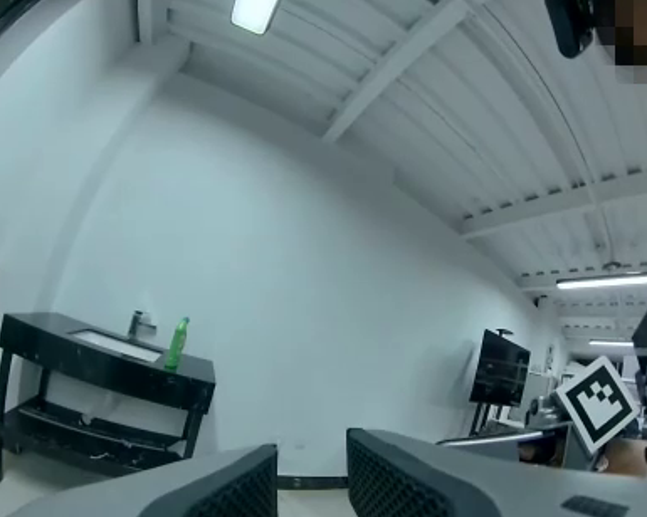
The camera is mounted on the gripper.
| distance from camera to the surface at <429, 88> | 1.74 m |
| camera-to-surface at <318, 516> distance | 1.19 m |
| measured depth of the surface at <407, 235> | 2.49 m |
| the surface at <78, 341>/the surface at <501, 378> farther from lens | the surface at <501, 378> |
